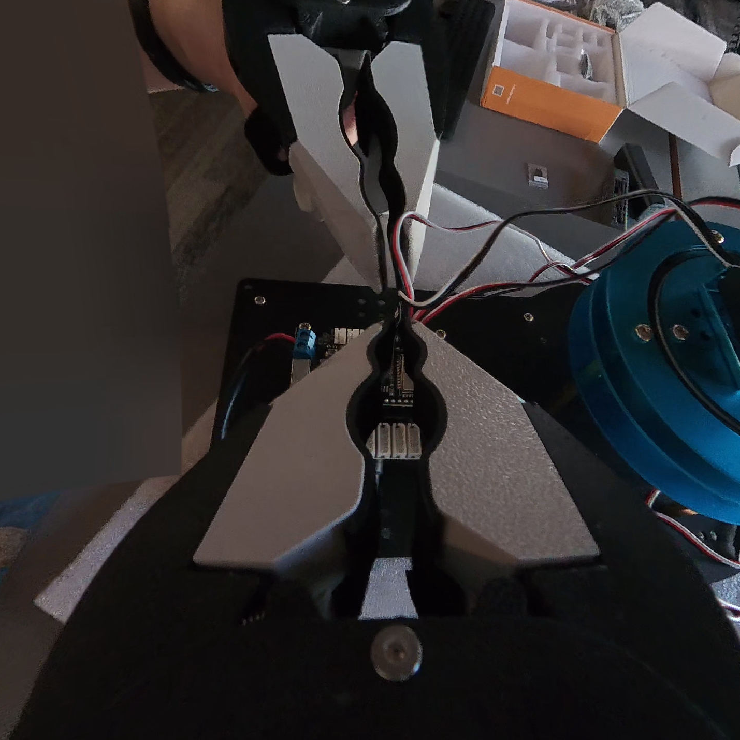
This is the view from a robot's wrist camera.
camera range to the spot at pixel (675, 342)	13.7 centimeters
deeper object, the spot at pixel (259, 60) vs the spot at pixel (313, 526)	the spot at pixel (259, 60)
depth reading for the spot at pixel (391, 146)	17.3 centimeters
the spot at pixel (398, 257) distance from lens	16.3 centimeters
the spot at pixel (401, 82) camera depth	17.0 centimeters
